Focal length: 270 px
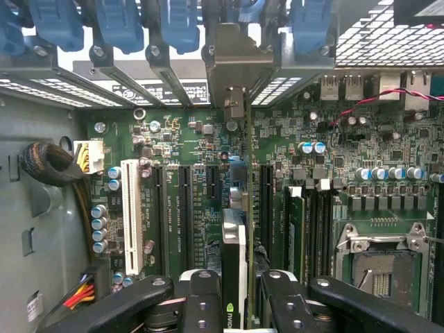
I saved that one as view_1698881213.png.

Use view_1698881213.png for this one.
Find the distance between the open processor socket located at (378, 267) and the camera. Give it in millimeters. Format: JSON {"estimate_mm": 217}
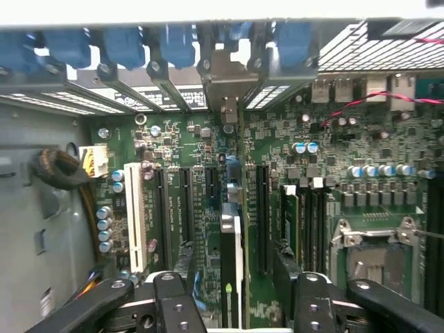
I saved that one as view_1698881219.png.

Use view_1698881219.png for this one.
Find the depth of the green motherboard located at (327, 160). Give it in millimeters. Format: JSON {"estimate_mm": 222}
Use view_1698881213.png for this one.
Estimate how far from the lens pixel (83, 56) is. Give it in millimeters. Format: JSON {"estimate_mm": 103}
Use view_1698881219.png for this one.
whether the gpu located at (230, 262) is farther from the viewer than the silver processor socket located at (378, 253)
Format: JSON {"estimate": false}
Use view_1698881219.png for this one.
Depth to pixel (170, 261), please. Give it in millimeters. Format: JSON {"estimate_mm": 226}
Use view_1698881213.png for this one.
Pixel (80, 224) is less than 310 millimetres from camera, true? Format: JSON {"estimate": true}
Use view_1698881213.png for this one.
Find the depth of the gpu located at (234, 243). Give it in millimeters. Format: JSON {"estimate_mm": 123}
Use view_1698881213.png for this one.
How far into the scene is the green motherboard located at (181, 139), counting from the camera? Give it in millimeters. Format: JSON {"estimate_mm": 208}
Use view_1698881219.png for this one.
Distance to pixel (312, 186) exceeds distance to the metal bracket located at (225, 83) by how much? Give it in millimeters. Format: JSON {"estimate_mm": 96}
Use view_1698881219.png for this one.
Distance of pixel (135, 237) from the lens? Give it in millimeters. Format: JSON {"estimate_mm": 215}
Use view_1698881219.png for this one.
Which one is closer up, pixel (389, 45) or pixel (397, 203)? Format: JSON {"estimate": "pixel (389, 45)"}
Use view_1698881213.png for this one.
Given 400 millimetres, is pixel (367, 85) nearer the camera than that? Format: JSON {"estimate": true}
